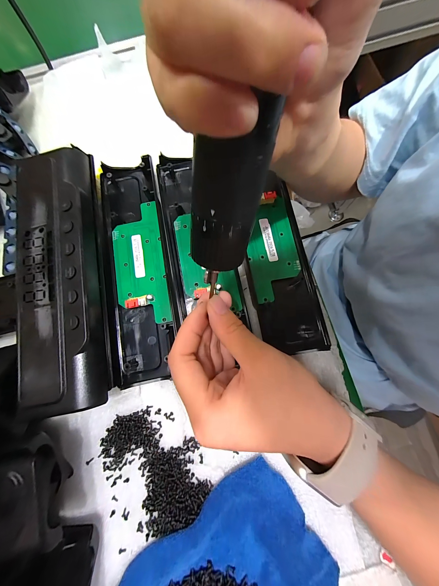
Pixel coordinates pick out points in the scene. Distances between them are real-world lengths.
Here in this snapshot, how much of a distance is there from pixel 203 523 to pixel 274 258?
0.243 m

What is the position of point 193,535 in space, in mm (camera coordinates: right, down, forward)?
(-22, 200, 177)

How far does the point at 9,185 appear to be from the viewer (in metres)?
0.254

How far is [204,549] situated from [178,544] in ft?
0.075

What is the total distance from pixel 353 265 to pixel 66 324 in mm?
322

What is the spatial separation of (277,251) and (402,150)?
14.5 cm

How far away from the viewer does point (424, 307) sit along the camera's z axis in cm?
17.7

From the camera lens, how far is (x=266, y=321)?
23.2cm

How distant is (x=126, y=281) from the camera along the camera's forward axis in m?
0.228

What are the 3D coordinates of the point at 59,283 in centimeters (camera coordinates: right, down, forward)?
(-13.6, -0.8, 18.2)

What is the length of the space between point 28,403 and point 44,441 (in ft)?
0.126

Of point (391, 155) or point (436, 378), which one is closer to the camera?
point (436, 378)

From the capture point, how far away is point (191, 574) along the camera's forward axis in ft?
0.582

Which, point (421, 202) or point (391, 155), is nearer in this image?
point (421, 202)

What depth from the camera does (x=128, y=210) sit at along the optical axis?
253mm

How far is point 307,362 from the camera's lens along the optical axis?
8.39 inches

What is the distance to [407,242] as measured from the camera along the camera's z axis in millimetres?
186

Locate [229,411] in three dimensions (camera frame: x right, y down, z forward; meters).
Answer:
(0.006, 0.063, 0.114)

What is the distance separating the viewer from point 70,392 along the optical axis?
0.165 m
